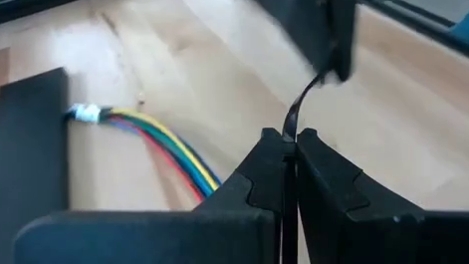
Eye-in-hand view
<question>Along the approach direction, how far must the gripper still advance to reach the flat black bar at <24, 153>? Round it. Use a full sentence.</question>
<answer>The fingertips would come level with the flat black bar at <24, 153> after a forward move of 8 centimeters.</answer>
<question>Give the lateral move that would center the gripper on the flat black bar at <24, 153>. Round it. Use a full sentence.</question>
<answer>In the left-right direction, the flat black bar at <24, 153> is displaced from the claw by 16 centimeters to the left.</answer>
